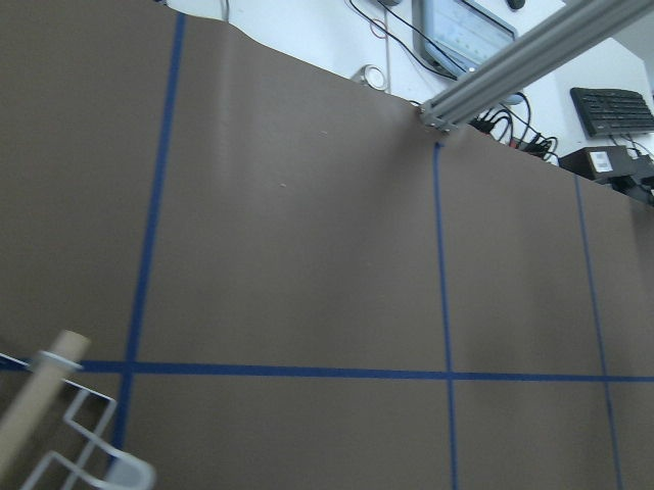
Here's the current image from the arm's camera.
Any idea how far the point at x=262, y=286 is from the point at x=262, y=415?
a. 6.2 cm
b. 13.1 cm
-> b. 13.1 cm
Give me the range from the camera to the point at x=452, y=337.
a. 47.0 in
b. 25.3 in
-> b. 25.3 in
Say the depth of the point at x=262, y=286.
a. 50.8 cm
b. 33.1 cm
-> a. 50.8 cm
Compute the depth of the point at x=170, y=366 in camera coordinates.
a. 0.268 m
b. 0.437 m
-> b. 0.437 m
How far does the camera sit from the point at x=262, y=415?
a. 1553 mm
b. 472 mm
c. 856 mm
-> b. 472 mm
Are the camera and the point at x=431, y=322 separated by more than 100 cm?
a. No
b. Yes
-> a. No
